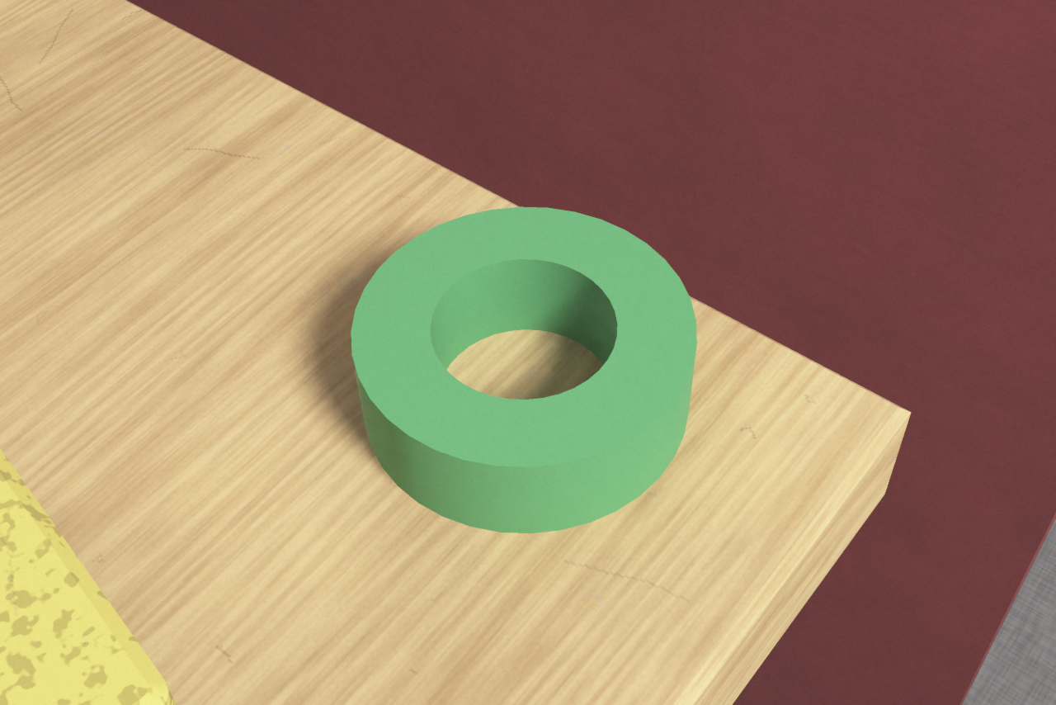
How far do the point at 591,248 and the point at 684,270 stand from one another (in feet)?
1.587

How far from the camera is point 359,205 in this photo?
27.9 centimetres

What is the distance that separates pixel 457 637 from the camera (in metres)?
0.214

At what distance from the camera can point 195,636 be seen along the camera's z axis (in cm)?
21.5

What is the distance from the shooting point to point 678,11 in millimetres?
607

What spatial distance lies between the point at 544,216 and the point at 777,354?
50 millimetres

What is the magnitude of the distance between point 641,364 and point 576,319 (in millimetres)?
27

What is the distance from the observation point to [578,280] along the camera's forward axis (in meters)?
0.241

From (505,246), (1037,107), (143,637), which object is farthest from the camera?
(1037,107)

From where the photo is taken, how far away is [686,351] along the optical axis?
227 mm

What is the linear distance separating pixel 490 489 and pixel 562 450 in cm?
1.4

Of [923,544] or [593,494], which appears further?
[923,544]

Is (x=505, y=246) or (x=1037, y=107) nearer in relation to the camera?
(x=505, y=246)

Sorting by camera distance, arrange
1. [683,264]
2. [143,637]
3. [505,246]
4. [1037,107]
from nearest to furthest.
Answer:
[143,637]
[505,246]
[1037,107]
[683,264]

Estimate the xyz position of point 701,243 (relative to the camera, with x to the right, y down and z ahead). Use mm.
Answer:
(90, -56, 697)

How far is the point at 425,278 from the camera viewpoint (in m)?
0.239

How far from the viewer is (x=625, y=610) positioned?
0.216 metres

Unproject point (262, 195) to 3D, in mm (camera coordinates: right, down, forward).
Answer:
(-55, -33, 281)

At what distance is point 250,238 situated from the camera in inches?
10.74

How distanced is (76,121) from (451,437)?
0.446 ft

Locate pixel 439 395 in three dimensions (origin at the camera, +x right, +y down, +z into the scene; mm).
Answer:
(-15, 7, 221)

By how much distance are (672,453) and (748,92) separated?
0.408m
